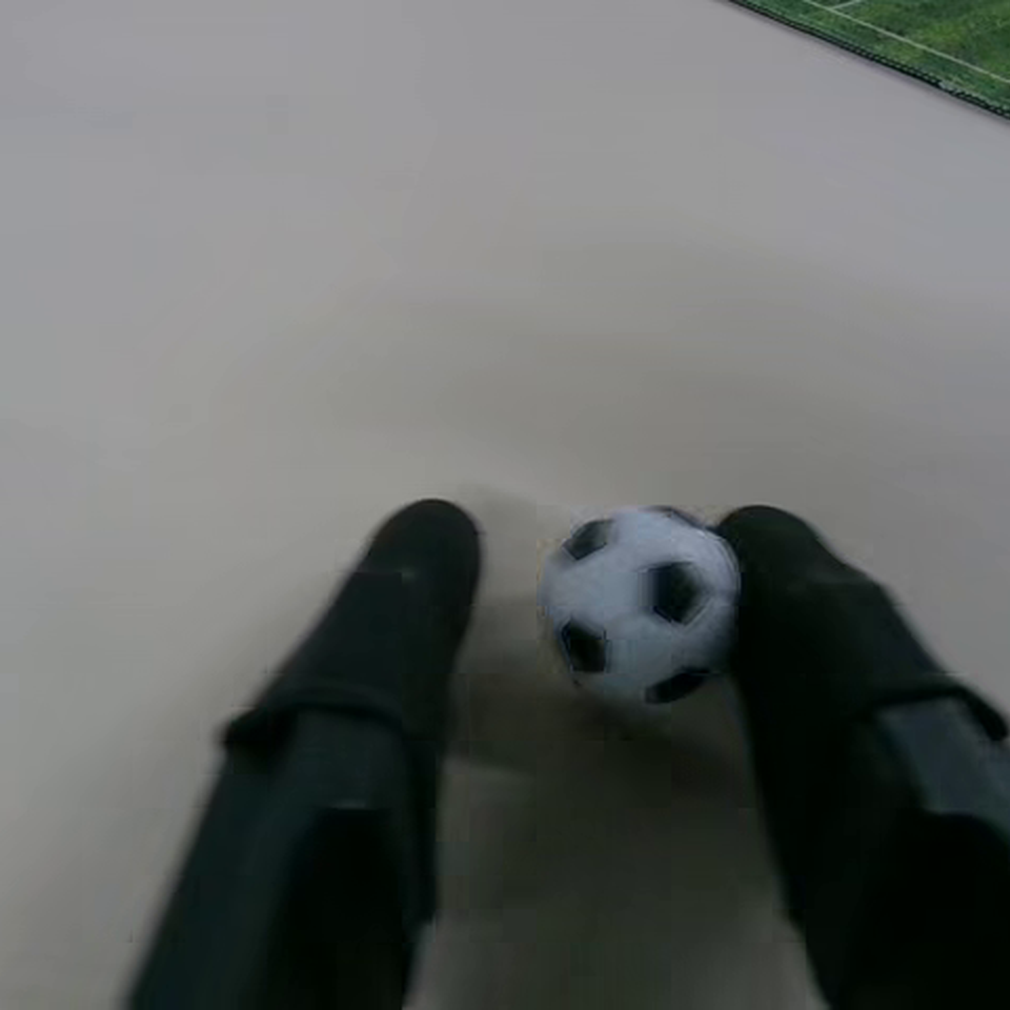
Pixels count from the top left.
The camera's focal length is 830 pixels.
Question: Wider than 4.4 centimetres? I mean the soccer ball near column 642, row 583. Yes or no?
Answer: no

